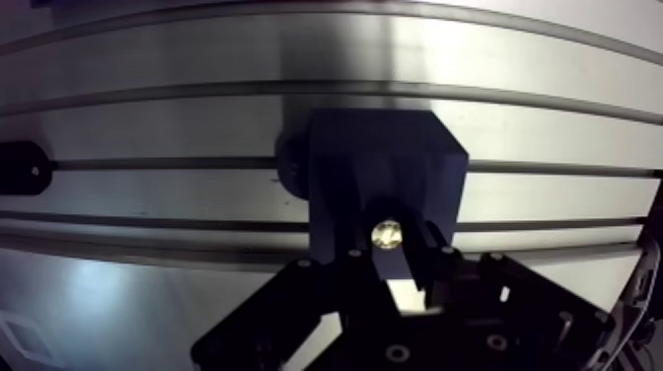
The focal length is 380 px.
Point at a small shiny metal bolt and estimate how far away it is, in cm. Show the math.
Location: (385, 234)
Edge pixels: (386, 220), (386, 250)
Size in pixels = 250 − 220 = 30 px
True size ≈ 1.5 cm
Depth = focal length × true size ÷ size in pixels = 380 × 1.5 ÷ 30 = 19.0 cm
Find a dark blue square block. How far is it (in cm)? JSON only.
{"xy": [375, 148], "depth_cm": 17.1}
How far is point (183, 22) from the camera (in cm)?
20.1
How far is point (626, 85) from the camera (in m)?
0.206
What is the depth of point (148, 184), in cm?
25.4
